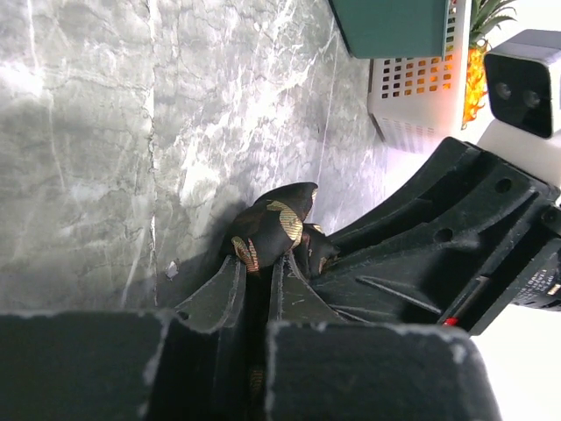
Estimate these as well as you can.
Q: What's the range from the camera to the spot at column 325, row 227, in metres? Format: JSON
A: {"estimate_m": 0.296}
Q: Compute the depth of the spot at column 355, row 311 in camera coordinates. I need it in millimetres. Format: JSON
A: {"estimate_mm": 179}
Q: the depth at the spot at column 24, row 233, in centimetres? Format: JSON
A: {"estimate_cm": 7.6}
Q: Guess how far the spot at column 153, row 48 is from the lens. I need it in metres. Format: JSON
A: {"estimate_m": 0.107}
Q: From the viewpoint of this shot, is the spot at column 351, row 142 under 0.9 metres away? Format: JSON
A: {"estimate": true}
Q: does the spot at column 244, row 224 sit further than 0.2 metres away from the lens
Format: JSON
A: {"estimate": false}
